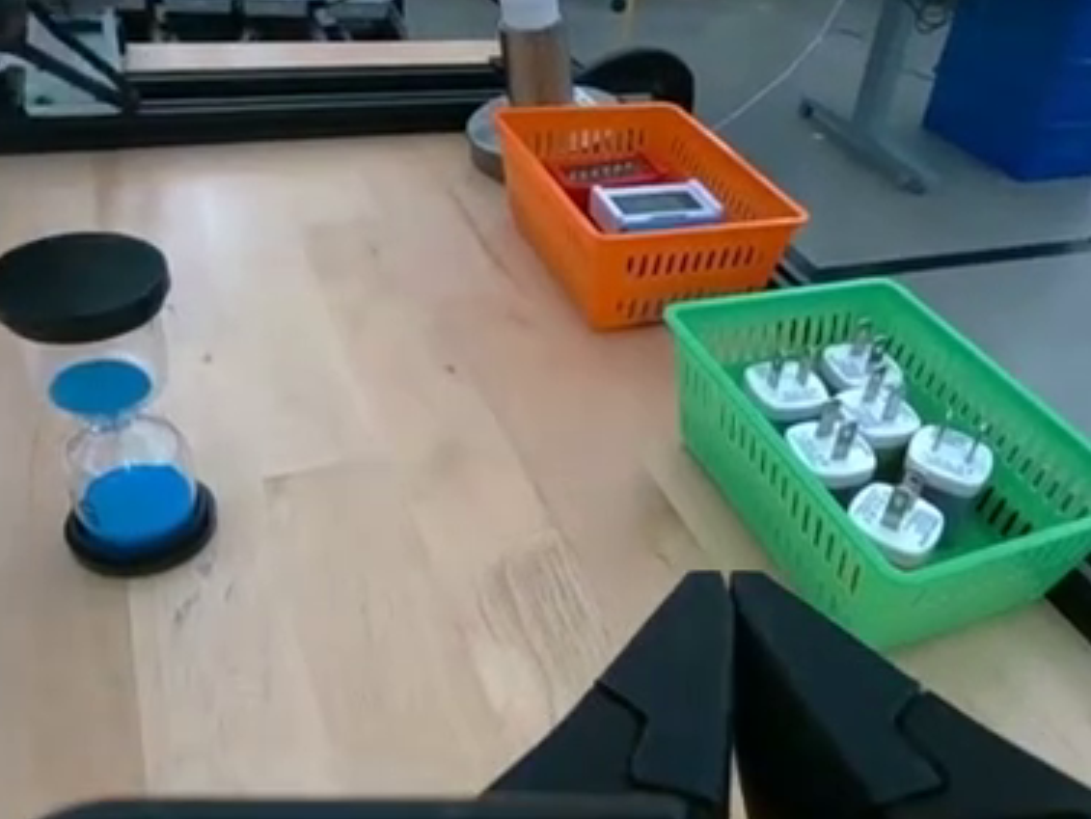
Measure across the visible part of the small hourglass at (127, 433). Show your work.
Actual size ≈ 10.7 cm
Edges: (59, 236), (172, 564)
Apparent size = √((172 − 59)² + (564 − 236)²) = 347 px
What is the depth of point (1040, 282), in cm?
251.2
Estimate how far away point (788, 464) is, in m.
0.309
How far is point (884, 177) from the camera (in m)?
2.935
